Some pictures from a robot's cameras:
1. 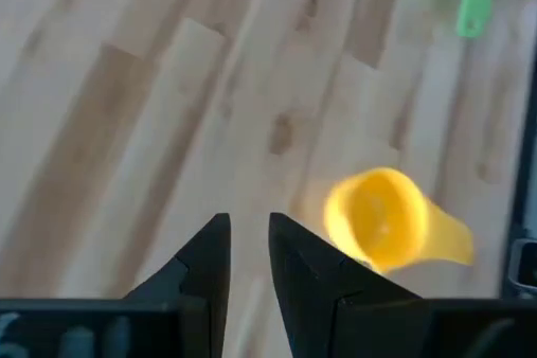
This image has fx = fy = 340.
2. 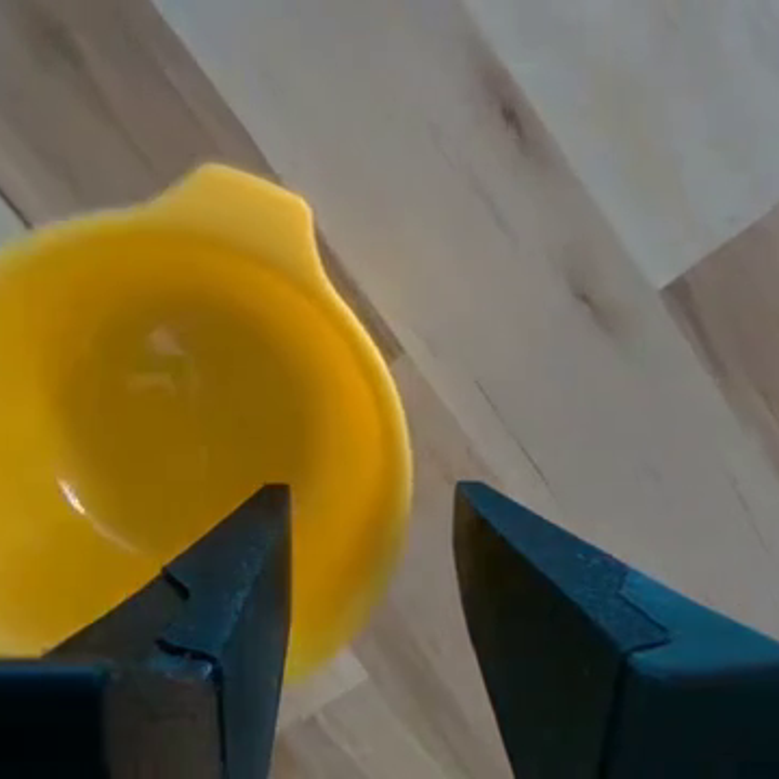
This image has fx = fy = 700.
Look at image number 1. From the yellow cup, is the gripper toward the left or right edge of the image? left
